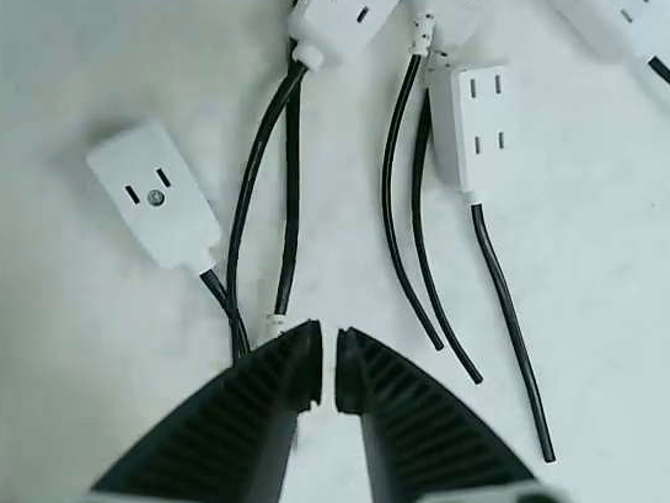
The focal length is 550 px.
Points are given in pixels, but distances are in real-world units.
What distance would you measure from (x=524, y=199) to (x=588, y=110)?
5.0 cm

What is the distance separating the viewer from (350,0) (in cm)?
20.5

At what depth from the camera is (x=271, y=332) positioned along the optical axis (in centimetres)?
22.5

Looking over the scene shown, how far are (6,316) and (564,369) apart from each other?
0.233 metres

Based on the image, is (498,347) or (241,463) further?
(498,347)

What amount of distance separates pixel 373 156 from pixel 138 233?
9.5cm

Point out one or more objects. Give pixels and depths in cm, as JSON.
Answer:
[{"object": "outlet socket", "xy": [159, 196], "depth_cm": 20.0}]

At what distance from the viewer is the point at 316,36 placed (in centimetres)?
20.6

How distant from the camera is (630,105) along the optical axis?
0.248m

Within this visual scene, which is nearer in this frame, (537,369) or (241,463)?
(241,463)

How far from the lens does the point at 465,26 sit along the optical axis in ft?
0.722

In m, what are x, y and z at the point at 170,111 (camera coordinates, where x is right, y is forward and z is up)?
(-0.061, 0.213, 0.052)

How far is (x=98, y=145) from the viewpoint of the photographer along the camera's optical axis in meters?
0.197

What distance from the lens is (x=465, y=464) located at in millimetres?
85

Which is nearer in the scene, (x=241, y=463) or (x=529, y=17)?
(x=241, y=463)

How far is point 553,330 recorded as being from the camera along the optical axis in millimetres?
251

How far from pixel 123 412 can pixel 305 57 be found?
0.152 meters

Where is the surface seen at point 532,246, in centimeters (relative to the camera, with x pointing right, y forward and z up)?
(8.9, 24.5, 0.2)
